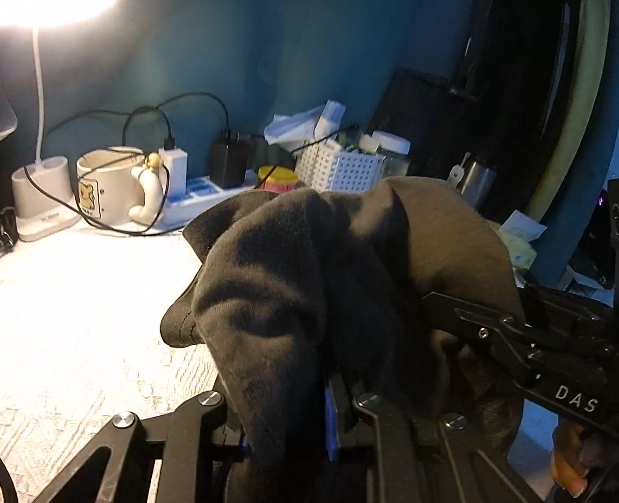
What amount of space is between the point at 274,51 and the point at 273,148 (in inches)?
6.01

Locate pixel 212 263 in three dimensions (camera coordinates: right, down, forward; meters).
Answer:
(-0.034, 0.004, 0.095)

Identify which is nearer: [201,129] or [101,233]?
[101,233]

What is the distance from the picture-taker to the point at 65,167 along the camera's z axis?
0.27 meters

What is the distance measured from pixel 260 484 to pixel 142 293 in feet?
0.73

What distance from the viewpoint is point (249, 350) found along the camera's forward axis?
8.0 centimetres

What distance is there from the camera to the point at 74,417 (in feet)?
0.40

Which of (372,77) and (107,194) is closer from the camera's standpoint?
(107,194)

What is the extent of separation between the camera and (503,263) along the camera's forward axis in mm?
130

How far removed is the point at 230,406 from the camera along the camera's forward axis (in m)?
0.07

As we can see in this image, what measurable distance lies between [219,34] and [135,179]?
0.691ft

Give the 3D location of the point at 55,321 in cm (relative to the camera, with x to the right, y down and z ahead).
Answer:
(-22.2, 5.7, 17.0)

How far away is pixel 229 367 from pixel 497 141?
2.753 ft

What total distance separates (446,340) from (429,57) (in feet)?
2.12

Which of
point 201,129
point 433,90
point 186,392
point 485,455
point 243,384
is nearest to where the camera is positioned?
point 485,455

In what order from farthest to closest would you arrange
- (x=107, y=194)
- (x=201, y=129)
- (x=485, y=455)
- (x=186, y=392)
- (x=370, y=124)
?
(x=370, y=124)
(x=201, y=129)
(x=107, y=194)
(x=186, y=392)
(x=485, y=455)

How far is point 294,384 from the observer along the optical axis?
0.08 metres

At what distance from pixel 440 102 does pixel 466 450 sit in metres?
0.73

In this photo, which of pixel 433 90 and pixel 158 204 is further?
pixel 433 90

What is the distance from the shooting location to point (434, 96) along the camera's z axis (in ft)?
1.89

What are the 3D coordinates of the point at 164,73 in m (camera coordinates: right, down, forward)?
(-0.176, -0.230, 0.275)

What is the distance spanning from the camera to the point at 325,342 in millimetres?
107

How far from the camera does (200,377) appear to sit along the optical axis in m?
0.19
